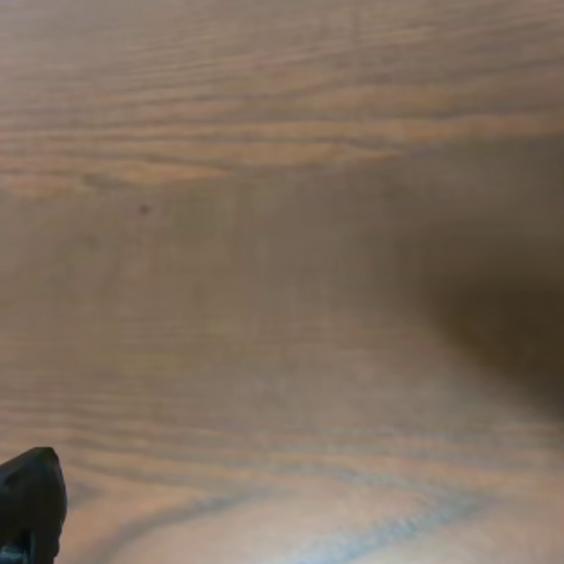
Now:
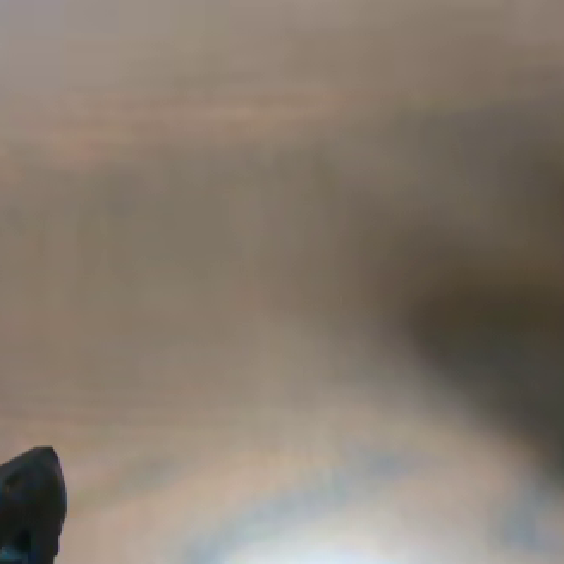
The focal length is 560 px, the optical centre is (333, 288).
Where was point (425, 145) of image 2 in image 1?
[497, 173]
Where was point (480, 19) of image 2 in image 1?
[555, 40]
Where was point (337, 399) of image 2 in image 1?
[405, 436]
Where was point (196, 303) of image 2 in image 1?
[260, 330]
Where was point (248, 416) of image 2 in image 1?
[313, 450]
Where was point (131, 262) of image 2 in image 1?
[194, 285]
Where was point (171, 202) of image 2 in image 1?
[234, 224]
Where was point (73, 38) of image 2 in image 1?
[134, 54]
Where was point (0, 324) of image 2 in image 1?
[65, 343]
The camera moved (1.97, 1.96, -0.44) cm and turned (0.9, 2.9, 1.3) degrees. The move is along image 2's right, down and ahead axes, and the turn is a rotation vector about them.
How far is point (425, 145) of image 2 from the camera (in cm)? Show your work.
Same point in image 1: (497, 173)
Lens distortion: small
Corrected for the turn = (497, 173) rotated by (-0.9, -2.9, -1.3) degrees = (464, 180)
Disparity in x = 464 - 425 = 39 px
Pixels from centre = 464 - 333 = 131 px
Depth = (focal length × move right - pixels from centre × move ahead) / disparity = (560 × 1.97 - 131 × (-0.44)) / 39 = (1103.2 - (-57.64)) / 39 = 1160.84 / 39 = 29.8 cm
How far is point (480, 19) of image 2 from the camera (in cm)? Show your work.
Same point in image 1: (555, 40)
Lens distortion: small
Corrected for the turn = (555, 40) rotated by (-0.9, -2.9, -1.3) degrees = (516, 50)
Disparity in x = 516 - 480 = 36 px
Pixels from centre = 516 - 333 = 183 px
Depth = (focal length × move right - pixels from centre × move ahead) / disparity = (560 × 1.97 - 183 × (-0.44)) / 36 = (1103.2 - (-80.52)) / 36 = 1183.72 / 36 = 32.9 cm
